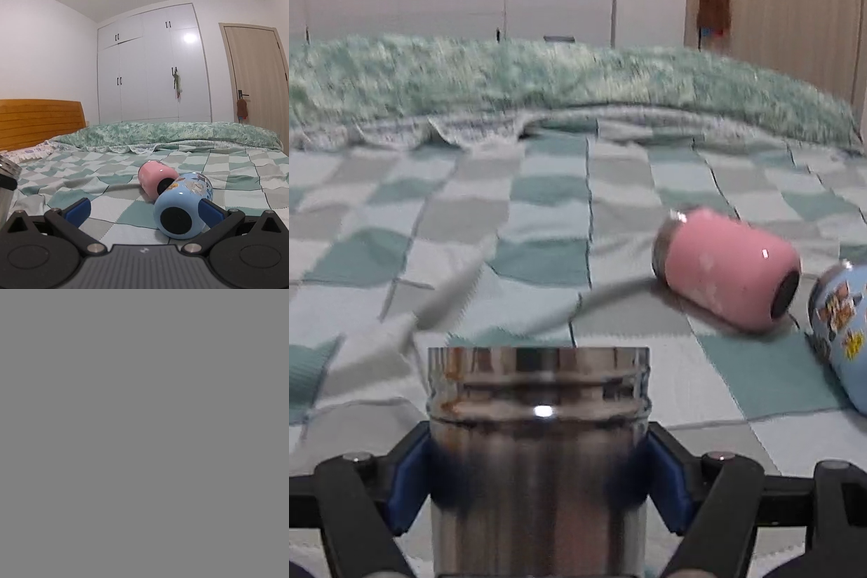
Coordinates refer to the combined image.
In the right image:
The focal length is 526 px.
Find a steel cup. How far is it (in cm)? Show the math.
Position in the image: (538, 454)
Edge pixels: (435, 460), (634, 460)
Size in the image = 634 - 435 = 199 px
Physical size: about 4.6 cm
Depth = focal length * physical size / size in the image = 526 * 4.6 / 199 = 12.2 cm
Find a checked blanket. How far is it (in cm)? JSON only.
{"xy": [335, 272], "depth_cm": 49.3}
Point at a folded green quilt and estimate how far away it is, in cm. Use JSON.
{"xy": [489, 83], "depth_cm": 98.6}
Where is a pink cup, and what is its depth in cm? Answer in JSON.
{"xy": [727, 286], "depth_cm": 40.3}
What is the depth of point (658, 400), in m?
0.34
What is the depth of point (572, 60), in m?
1.00
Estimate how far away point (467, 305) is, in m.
0.43
